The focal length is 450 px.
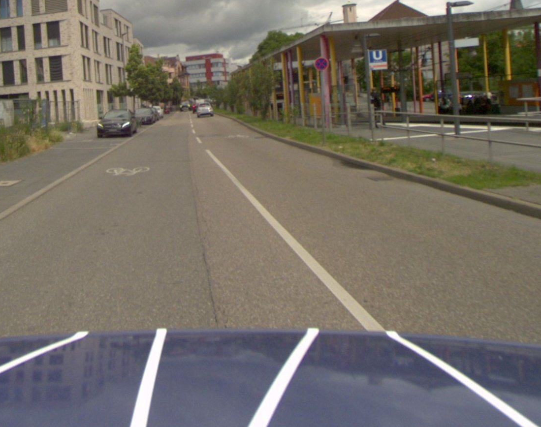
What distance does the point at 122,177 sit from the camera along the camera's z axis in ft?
33.7

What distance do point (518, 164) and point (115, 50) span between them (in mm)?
52617

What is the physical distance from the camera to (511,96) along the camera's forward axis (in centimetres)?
3081

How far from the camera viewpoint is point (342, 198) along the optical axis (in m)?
8.53

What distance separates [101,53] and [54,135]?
102ft

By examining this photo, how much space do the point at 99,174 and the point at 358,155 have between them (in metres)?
7.11

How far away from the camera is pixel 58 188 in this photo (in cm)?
885

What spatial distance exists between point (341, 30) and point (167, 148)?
11515mm

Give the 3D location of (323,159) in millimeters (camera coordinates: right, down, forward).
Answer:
(1357, -1528, 13233)

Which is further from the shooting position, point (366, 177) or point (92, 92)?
point (92, 92)

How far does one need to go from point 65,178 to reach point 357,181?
260 inches

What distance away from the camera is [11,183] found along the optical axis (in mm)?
9422

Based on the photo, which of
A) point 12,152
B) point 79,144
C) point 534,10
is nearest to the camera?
point 12,152

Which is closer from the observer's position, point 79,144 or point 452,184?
point 452,184

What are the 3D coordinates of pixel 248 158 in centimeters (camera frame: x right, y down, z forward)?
(-76, -169, 1427)

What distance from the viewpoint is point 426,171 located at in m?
10.2

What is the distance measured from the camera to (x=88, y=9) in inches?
1620

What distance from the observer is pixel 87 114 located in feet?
133

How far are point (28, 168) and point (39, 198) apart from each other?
15.2 ft

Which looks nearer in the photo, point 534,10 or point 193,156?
point 193,156

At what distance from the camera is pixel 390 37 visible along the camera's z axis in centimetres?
2747

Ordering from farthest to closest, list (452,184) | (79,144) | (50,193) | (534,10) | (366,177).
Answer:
(534,10)
(79,144)
(366,177)
(452,184)
(50,193)

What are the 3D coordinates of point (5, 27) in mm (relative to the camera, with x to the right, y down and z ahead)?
(-25952, -17636, 37138)
